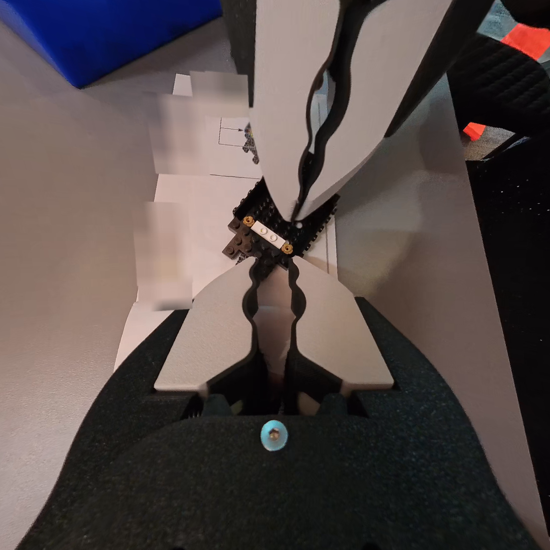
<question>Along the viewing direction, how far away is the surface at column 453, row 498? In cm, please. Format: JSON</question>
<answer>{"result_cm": 4.1}</answer>
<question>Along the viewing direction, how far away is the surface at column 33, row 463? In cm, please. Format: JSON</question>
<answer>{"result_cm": 11.4}</answer>
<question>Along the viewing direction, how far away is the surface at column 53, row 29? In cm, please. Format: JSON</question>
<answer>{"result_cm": 14.7}</answer>
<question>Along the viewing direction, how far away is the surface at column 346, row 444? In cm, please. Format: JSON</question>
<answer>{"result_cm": 4.8}</answer>
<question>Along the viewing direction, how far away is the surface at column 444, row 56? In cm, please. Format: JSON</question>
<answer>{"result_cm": 8.2}</answer>
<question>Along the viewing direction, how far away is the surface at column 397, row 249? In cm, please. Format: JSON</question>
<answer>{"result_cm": 17.2}</answer>
